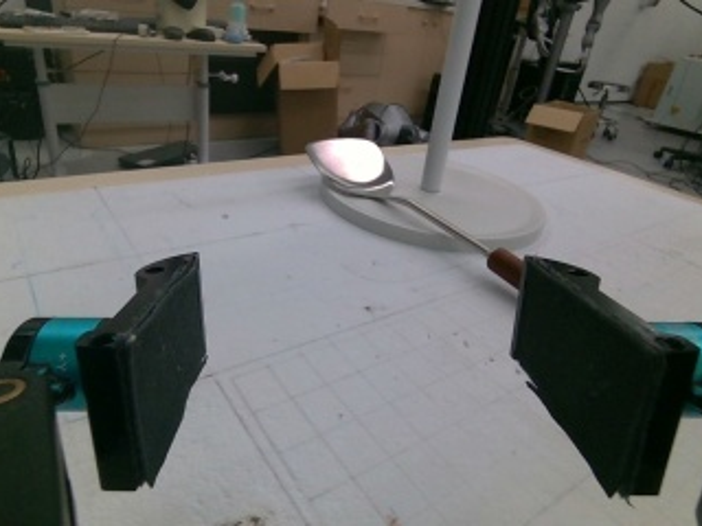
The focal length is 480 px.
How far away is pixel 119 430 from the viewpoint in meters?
0.07

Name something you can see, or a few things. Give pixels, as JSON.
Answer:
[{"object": "workbench", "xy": [121, 49]}]

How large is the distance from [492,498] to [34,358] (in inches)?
6.94

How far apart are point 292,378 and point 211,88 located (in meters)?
2.51

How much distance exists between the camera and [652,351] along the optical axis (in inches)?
2.73

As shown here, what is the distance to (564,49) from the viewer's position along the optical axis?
3639 mm

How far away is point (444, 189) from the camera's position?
46.9 cm

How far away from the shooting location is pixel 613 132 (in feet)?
12.44

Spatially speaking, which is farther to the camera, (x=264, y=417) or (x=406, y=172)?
(x=406, y=172)

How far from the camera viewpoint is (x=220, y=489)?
0.17 metres

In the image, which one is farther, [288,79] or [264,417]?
[288,79]

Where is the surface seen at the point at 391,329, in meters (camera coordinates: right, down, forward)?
(0.023, 0.038, 0.277)

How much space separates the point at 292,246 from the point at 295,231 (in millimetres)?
25

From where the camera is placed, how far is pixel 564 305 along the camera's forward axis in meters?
0.09

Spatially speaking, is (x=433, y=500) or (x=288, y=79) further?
(x=288, y=79)

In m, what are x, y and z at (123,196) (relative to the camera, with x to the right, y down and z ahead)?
(-0.193, -0.057, 0.389)

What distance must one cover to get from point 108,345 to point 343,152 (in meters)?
0.40

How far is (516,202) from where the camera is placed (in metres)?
0.46
